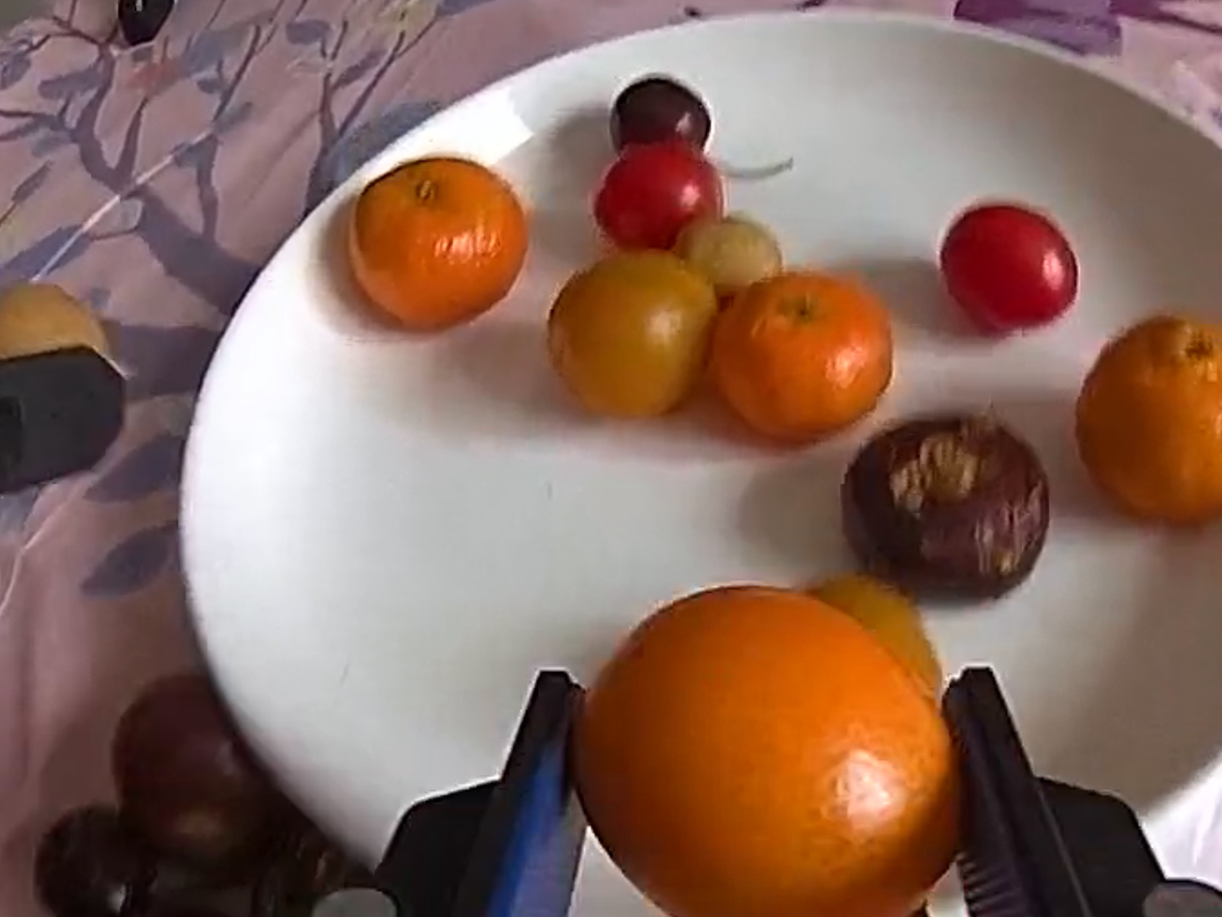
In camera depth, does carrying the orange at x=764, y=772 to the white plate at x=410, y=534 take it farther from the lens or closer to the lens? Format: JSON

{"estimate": "farther"}

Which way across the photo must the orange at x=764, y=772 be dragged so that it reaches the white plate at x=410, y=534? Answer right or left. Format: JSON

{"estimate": "left"}

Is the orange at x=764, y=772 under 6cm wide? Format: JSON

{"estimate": true}

